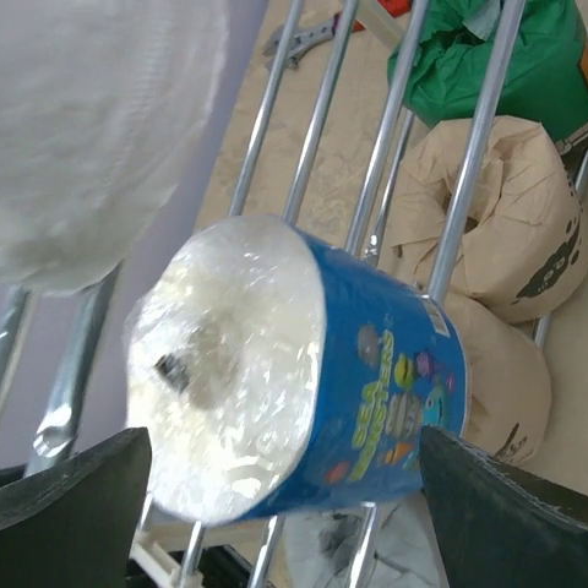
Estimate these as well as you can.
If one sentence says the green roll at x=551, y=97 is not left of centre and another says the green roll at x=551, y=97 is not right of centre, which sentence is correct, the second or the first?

The first.

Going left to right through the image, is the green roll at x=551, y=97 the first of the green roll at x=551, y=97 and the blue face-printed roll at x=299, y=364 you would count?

No.

